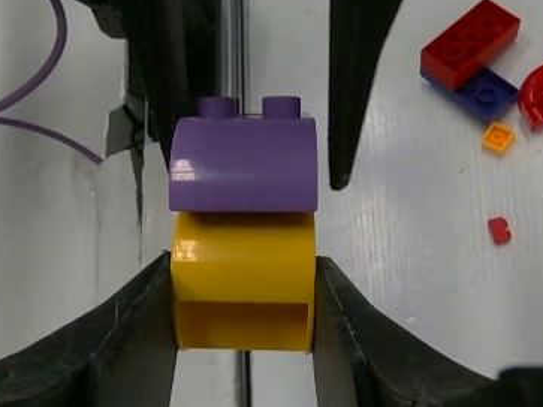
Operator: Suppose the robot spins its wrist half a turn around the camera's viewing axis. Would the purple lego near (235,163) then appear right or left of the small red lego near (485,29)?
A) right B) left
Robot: A
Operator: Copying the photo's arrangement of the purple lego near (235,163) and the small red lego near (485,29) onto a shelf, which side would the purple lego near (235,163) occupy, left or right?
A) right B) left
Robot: B
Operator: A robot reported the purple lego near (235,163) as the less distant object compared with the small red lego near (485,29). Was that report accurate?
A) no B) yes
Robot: B
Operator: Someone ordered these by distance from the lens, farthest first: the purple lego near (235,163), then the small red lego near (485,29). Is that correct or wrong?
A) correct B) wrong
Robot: B
